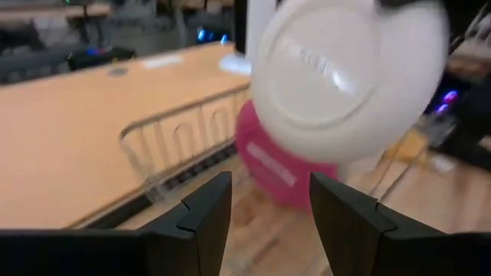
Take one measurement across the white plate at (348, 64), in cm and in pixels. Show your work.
Real size ≈ 16.3 cm
Opposite edges: (252, 81), (438, 81)
Size in pixels = 438 − 252 = 186 px
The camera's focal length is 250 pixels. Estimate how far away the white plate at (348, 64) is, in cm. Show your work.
Depth = focal length × real size ÷ size in pixels = 250 × 16.3 ÷ 186 = 21.9 cm
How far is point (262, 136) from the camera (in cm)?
35.3
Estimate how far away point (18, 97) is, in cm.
74.7
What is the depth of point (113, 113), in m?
0.684
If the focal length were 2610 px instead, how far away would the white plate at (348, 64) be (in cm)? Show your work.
Depth = focal length × real size ÷ size in pixels = 2610 × 16.3 ÷ 186 = 228.7 cm
